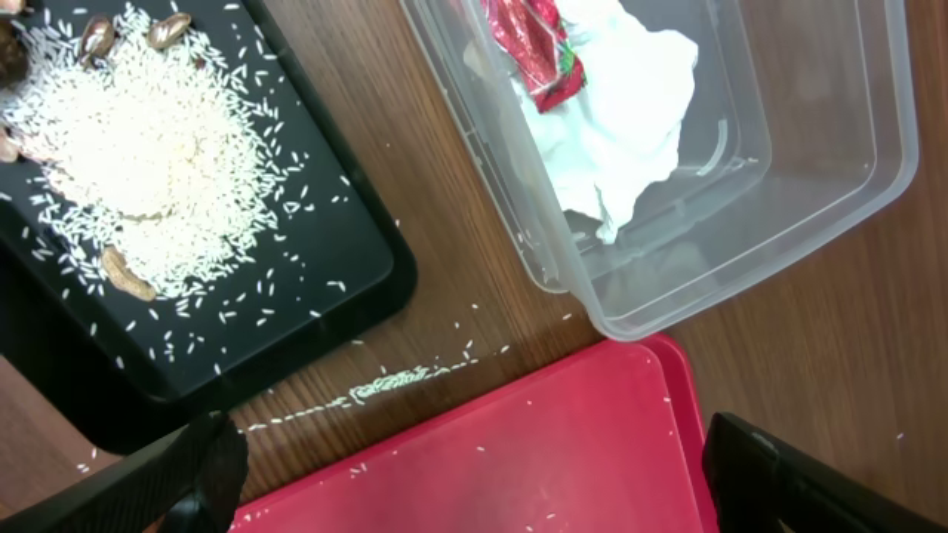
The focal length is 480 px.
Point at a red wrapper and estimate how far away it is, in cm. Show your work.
Location: (533, 43)
Edges: (511, 57), (565, 33)
Size in the image = √((565 - 511)² + (57 - 33)²) = 59 px
True size ≈ 2.9 cm
Depth = focal length × true size / size in the image = 480 × 2.9 / 59 = 23.6 cm
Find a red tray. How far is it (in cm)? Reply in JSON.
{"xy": [516, 447], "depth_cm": 34.2}
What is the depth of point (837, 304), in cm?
38.6
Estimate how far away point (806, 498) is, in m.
0.066
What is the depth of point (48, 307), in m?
0.251
